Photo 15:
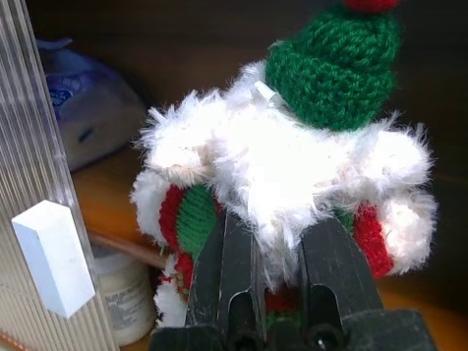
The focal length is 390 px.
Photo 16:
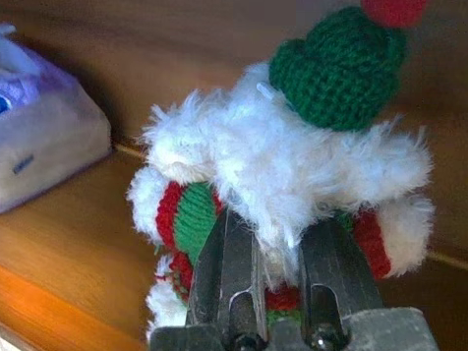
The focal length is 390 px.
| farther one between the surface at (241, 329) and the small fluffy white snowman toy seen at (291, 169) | the small fluffy white snowman toy seen at (291, 169) |
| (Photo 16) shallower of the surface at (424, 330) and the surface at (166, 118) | the surface at (424, 330) |
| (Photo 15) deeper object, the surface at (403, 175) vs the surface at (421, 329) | the surface at (403, 175) |
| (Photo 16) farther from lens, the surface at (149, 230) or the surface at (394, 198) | the surface at (149, 230) |
